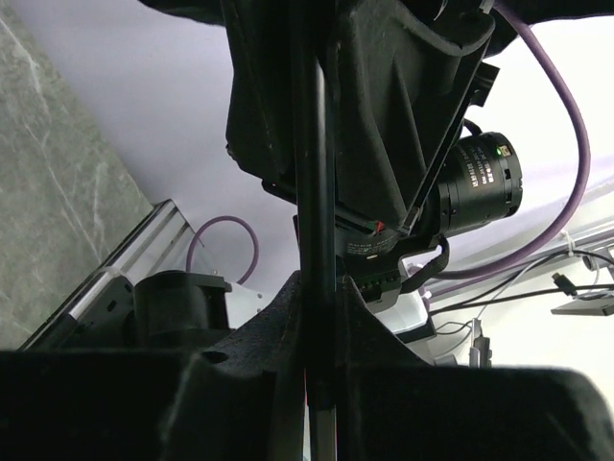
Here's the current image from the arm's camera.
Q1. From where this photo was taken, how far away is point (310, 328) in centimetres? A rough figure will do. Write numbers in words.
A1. Ten centimetres

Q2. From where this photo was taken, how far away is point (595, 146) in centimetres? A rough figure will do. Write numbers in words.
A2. Sixty-three centimetres

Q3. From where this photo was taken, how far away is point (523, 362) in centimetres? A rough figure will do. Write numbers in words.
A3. Eighty-seven centimetres

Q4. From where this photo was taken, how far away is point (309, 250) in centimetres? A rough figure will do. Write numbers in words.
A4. Ten centimetres

